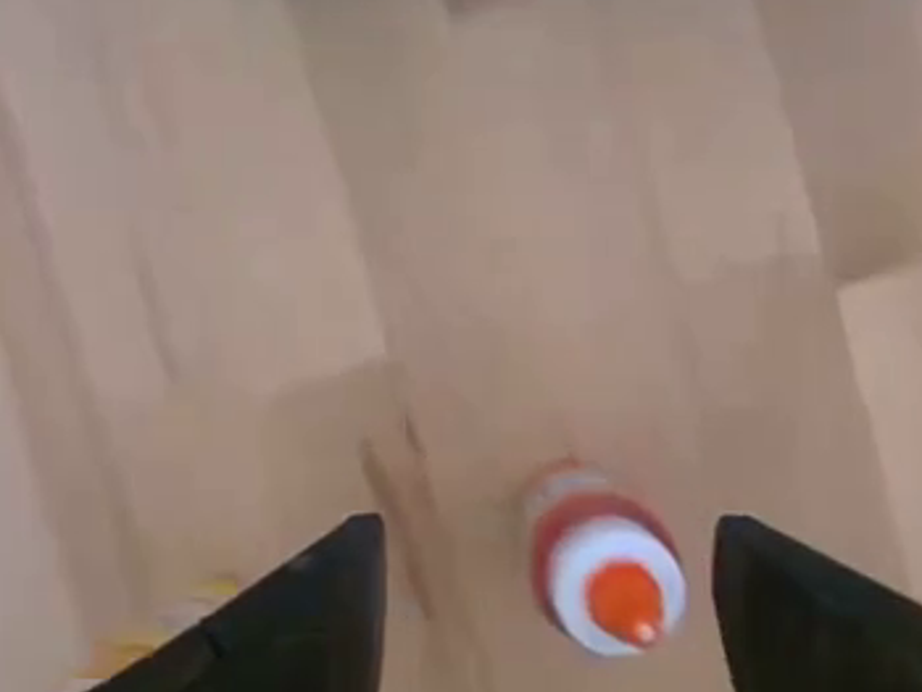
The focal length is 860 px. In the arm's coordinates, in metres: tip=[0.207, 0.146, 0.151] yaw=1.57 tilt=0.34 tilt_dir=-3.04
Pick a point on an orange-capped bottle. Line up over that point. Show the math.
Orange-capped bottle: at (604, 551)
Going straight down, the gripper lands at: (542, 462)
Gap right in the image ≈ 0.010 m
Gap up in the image ≈ -0.011 m
Image right, in the arm's axes = (cos(yaw), sin(yaw)) = (cos(1.57), sin(1.57)) = (0.001, 1.000)
Image up, in the arm's axes = (-sin(yaw), cos(yaw)) = (-1.000, 0.001)
Move = gap right · image right + gap up · image up = 0.010 · (0.001, 1.000) + (-0.011) · (-1.000, 0.001) = (0.011, 0.010) m
Goal = tip + move = (0.207, 0.146) + (0.011, 0.010) = (0.218, 0.156) m
Distance to move = √(0.011² + 0.010²) = 0.015 m
Already lined up (within 0.02 m)? 0.015 < 0.02, so yes
